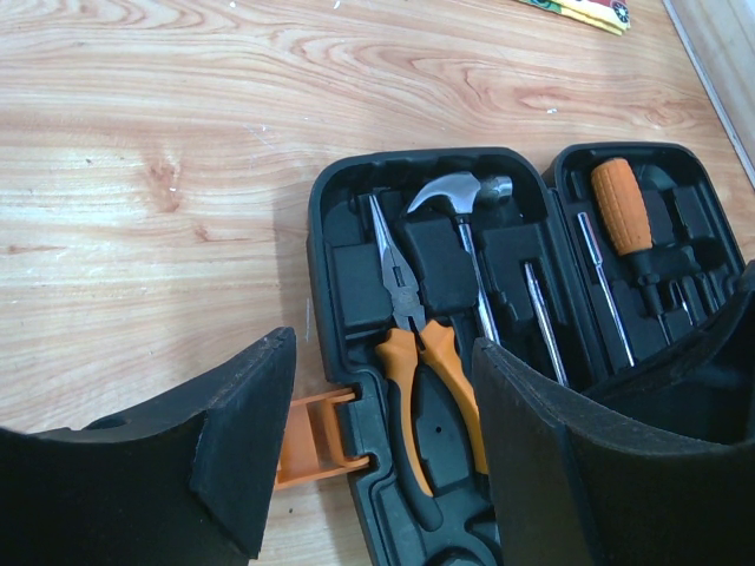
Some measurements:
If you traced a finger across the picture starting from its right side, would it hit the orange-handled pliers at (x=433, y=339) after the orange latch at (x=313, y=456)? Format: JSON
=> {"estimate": "no"}
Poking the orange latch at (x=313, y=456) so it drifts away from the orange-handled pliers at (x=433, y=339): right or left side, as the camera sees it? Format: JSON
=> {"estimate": "right"}
